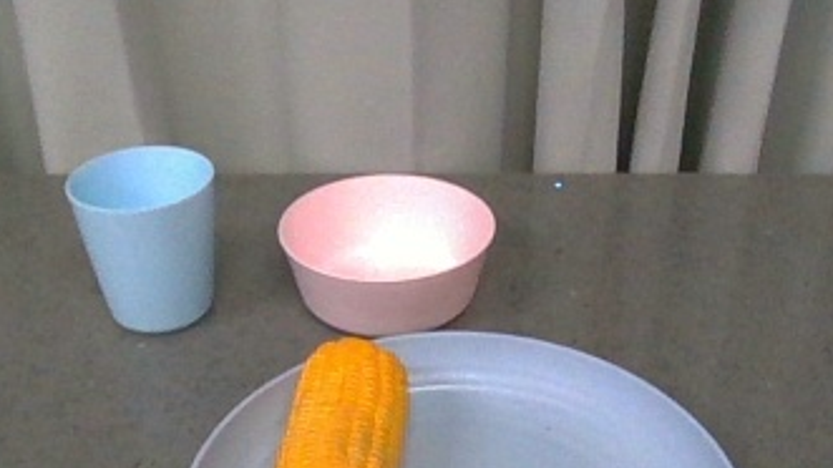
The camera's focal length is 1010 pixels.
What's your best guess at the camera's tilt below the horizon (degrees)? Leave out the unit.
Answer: 28
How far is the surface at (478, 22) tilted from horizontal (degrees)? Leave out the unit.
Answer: 87
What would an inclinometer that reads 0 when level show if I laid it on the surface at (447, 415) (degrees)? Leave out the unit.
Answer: 7
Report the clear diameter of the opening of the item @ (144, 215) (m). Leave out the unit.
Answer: 0.070
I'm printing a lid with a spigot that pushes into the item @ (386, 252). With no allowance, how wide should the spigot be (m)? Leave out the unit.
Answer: 0.106
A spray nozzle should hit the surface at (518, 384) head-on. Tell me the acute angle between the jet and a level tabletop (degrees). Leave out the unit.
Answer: 46
